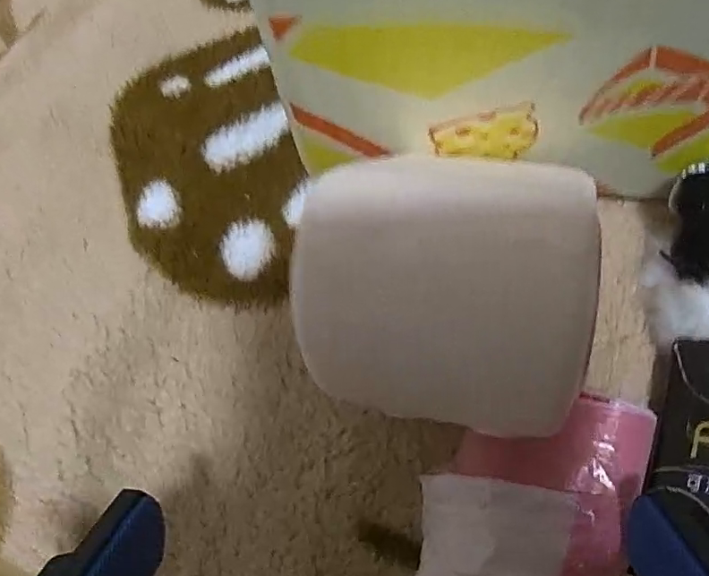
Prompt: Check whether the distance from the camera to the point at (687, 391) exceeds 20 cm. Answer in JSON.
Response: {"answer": false}

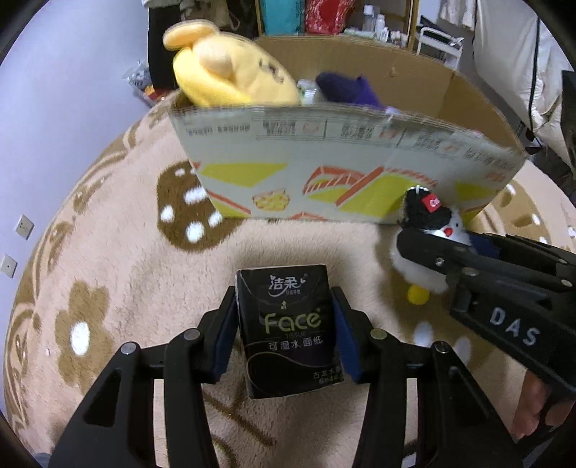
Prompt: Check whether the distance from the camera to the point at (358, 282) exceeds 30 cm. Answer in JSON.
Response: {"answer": false}

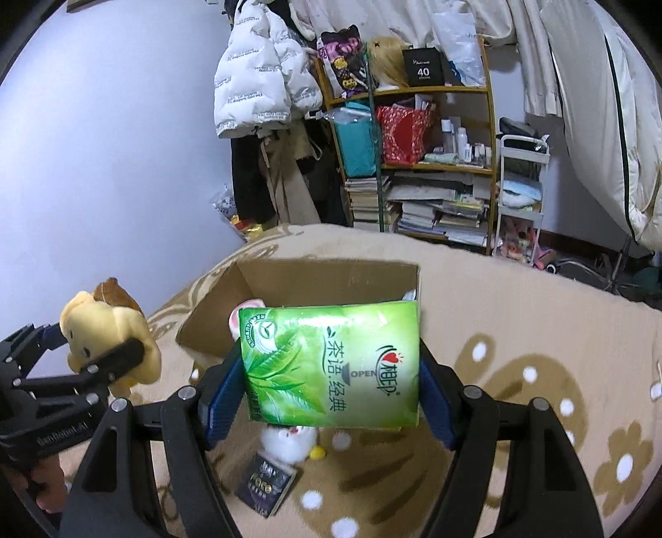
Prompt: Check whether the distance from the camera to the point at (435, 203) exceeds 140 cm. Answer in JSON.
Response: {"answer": false}

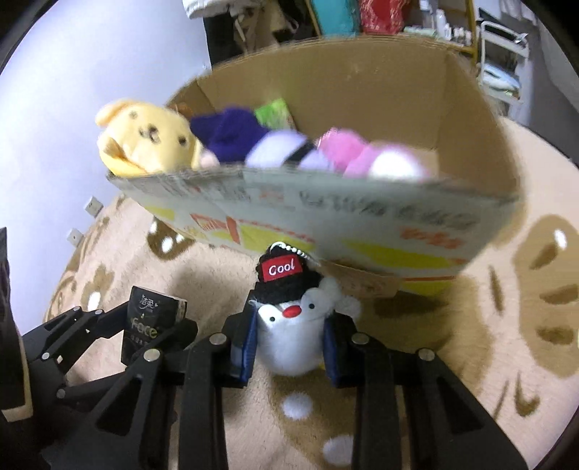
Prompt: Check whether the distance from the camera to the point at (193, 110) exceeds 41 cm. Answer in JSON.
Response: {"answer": false}

